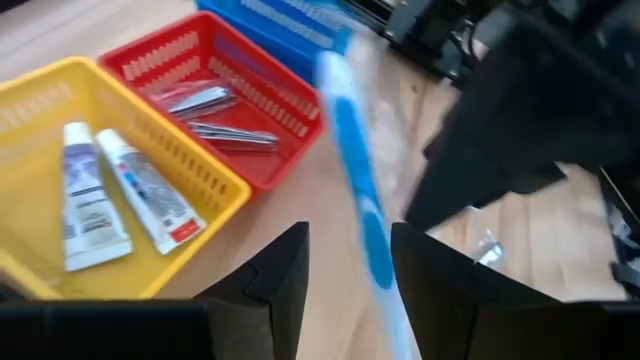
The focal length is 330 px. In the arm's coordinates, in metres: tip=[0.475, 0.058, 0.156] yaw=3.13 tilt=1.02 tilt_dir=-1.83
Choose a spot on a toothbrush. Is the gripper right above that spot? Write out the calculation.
Toothbrush: at (350, 103)
Where the gripper would land: (256, 329)
Gap right in the image ≈ -0.008 m, ignoring height (the point only appears right of the landing spot because of the viewpoint)
Gap up in the image ≈ 0.042 m
Image right, in the arm's axes = (cos(yaw), sin(yaw)) = (cos(3.13), sin(3.13)) = (-1.000, 0.012)
Image up, in the arm's axes = (-sin(yaw), cos(yaw)) = (-0.012, -1.000)
Move = gap right * image right + gap up * image up = -0.008 * (-1.000, 0.012) + 0.042 * (-0.012, -1.000) = (0.007, -0.042) m
New position = tip + move = (0.475, 0.058) + (0.007, -0.042) = (0.482, 0.016) m
Distance to move = sqrt(0.007^2 + (-0.042)^2) = 0.043 m
Lined up (within 0.02 m)? 0.043 >= 0.02, so no
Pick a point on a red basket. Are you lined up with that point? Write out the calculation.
Red basket: at (196, 50)
Where the gripper would land: (256, 329)
Gap right in the image ≈ -0.092 m
Gap up in the image ≈ 0.224 m
Image right, in the arm's axes = (cos(yaw), sin(yaw)) = (cos(3.13), sin(3.13)) = (-1.000, 0.012)
Image up, in the arm's axes = (-sin(yaw), cos(yaw)) = (-0.012, -1.000)
Move = gap right * image right + gap up * image up = -0.092 * (-1.000, 0.012) + 0.224 * (-0.012, -1.000) = (0.089, -0.225) m
New position = tip + move = (0.475, 0.058) + (0.089, -0.225) = (0.564, -0.167) m
Distance to move = sqrt(0.089^2 + (-0.225)^2) = 0.242 m
Lined up (within 0.02 m)? 0.242 >= 0.02, so no
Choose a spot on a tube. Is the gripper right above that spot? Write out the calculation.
Tube: at (172, 221)
Where the gripper would land: (256, 329)
Gap right in the image ≈ -0.072 m
Gap up in the image ≈ 0.065 m
Image right, in the arm's axes = (cos(yaw), sin(yaw)) = (cos(3.13), sin(3.13)) = (-1.000, 0.012)
Image up, in the arm's axes = (-sin(yaw), cos(yaw)) = (-0.012, -1.000)
Move = gap right * image right + gap up * image up = -0.072 * (-1.000, 0.012) + 0.065 * (-0.012, -1.000) = (0.071, -0.066) m
New position = tip + move = (0.475, 0.058) + (0.071, -0.066) = (0.546, -0.008) m
Distance to move = sqrt(0.071^2 + (-0.066)^2) = 0.097 m
Lined up (within 0.02 m)? 0.097 >= 0.02, so no
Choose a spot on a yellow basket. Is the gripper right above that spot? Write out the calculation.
Yellow basket: at (67, 93)
Where the gripper would land: (256, 329)
Gap right in the image ≈ -0.158 m
Gap up in the image ≈ 0.131 m
Image right, in the arm's axes = (cos(yaw), sin(yaw)) = (cos(3.13), sin(3.13)) = (-1.000, 0.012)
Image up, in the arm's axes = (-sin(yaw), cos(yaw)) = (-0.012, -1.000)
Move = gap right * image right + gap up * image up = -0.158 * (-1.000, 0.012) + 0.131 * (-0.012, -1.000) = (0.156, -0.133) m
New position = tip + move = (0.475, 0.058) + (0.156, -0.133) = (0.631, -0.075) m
Distance to move = sqrt(0.156^2 + (-0.133)^2) = 0.205 m
Lined up (within 0.02 m)? 0.205 >= 0.02, so no
